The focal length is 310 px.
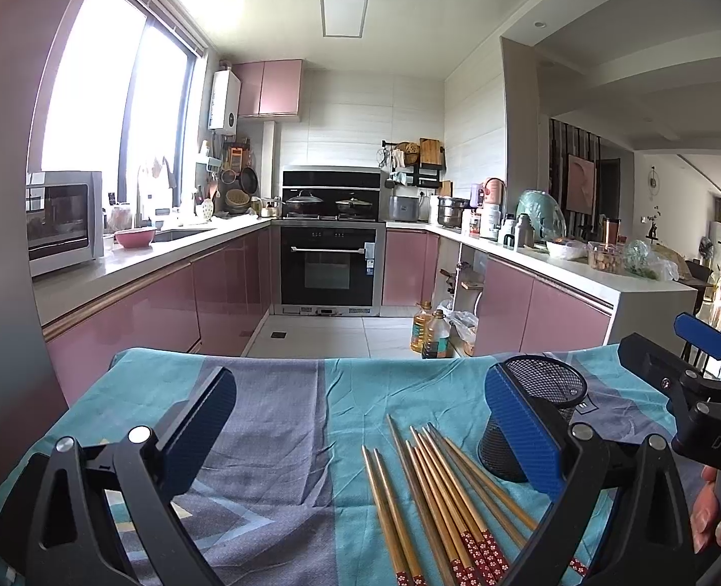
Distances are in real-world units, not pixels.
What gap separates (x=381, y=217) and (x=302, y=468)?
2.485 metres

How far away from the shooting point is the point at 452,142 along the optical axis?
93.17 inches

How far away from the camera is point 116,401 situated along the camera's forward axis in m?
0.252

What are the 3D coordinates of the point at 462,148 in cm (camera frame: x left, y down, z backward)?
(-81.1, -112.8, -216.3)

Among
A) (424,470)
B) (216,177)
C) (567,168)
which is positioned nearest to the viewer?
(424,470)

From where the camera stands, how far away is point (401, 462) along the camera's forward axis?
9.46 inches

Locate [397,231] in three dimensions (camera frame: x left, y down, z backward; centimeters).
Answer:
(-27.3, -45.5, -226.2)

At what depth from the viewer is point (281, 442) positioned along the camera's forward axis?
0.830 ft

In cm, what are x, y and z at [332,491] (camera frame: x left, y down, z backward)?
(2.1, 15.5, -20.5)

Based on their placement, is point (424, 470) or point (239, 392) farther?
point (239, 392)

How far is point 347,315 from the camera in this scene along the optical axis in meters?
2.443

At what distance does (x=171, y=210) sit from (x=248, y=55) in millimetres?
1431

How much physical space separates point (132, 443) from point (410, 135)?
291.7 cm

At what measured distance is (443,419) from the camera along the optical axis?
0.300 m

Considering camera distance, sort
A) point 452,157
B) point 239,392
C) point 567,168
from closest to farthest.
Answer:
point 239,392, point 452,157, point 567,168

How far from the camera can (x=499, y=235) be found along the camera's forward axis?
1.458 m

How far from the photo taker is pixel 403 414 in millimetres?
309

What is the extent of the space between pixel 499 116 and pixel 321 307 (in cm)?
187.2

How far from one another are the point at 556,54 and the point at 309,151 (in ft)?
7.421

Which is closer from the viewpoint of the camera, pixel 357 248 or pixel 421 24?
pixel 421 24

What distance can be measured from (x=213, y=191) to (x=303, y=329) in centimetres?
122.5

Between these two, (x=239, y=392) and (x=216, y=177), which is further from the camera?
(x=216, y=177)

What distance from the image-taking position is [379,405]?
1.052 feet
